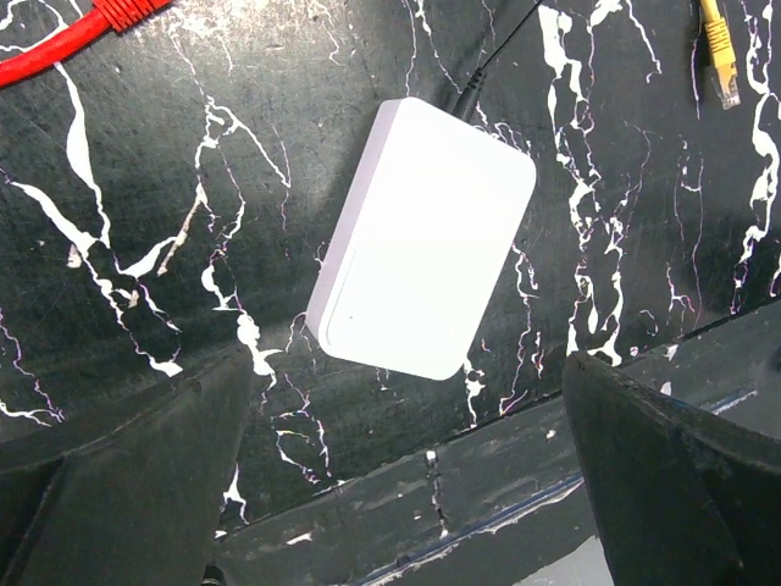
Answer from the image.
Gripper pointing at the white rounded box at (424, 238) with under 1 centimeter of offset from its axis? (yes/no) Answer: no
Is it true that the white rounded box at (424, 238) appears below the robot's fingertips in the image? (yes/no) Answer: no
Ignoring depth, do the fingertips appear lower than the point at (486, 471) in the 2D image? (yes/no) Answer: no
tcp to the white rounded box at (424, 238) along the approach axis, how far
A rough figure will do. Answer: 0.07 meters
